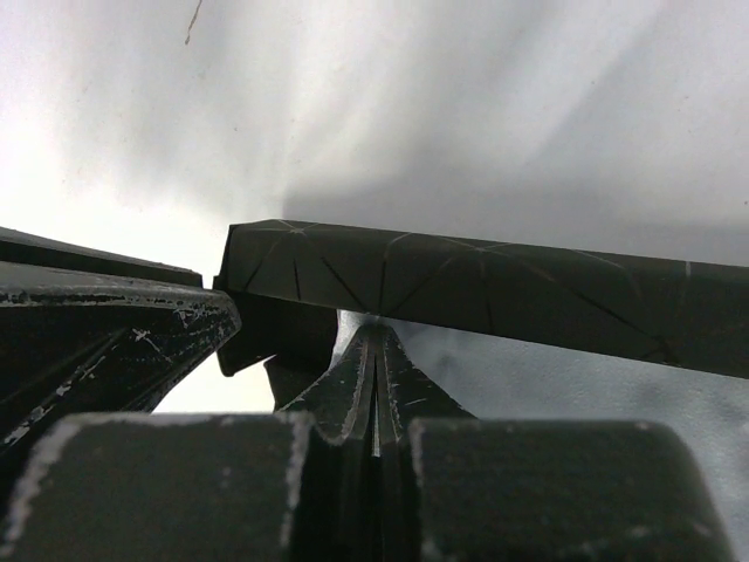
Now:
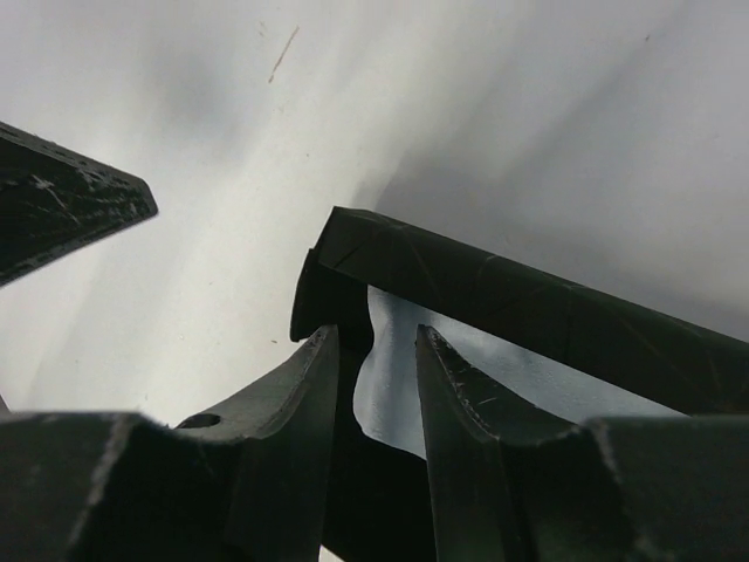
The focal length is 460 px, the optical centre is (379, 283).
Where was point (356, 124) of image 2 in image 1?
[285, 92]
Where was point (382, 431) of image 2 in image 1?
hidden
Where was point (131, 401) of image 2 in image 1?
hidden
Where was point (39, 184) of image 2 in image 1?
moved
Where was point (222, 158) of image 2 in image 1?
[145, 136]
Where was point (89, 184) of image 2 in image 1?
moved
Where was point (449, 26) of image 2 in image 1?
out of view
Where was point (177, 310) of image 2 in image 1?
hidden
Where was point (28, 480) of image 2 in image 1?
on the gripper
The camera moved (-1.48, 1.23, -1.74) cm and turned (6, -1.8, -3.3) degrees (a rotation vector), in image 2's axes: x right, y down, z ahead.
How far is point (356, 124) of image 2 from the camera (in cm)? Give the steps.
In image 1: (285, 92)
Lens distortion: small
With the camera's turn undone = (285, 92) rotated by (-6, 1.8, 3.3) degrees = (312, 143)
Parallax in x = 312 - 356 = -44 px
Pixels from centre = 312 - 379 = -67 px
Depth = (focal length * move right - pixels from centre * move ahead) / parallax = (460 * (-1.48) - (-67) * (-1.74)) / (-44) = (-680.8 - 116.58) / (-44) = -797.38 / (-44) = 18.1 cm
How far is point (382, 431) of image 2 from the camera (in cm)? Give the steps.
In image 1: hidden, so can't triangulate
Depth by eye: about 17.8 cm
